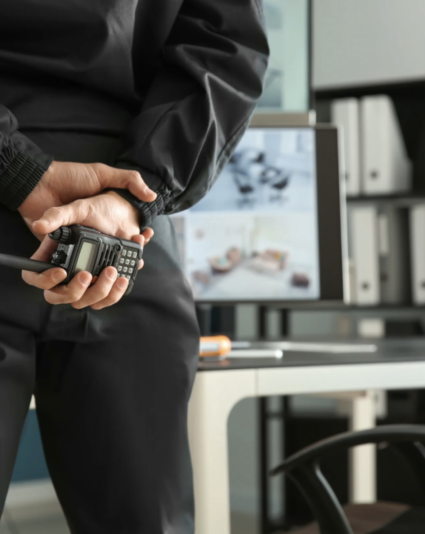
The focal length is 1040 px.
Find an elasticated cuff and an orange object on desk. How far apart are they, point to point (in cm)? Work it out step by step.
Elasticated cuff: at (145, 206), depth ≈ 146.7 cm
Orange object on desk: at (215, 346), depth ≈ 208.6 cm
Offset in the image plane ≈ 26.3 cm
Depth offset = 208.6 - 146.7 = 61.9 cm
Straight-line distance = sqrt(offset in the image plane^2 + depth offset^2) = sqrt(26.3^2 + 61.9^2) = 67.3 cm
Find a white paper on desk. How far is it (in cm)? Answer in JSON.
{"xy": [328, 347], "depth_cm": 232.3}
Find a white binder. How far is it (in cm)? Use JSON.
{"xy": [380, 254], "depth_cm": 324.2}
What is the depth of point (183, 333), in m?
1.490
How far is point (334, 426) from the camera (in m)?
3.117
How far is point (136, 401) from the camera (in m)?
1.463
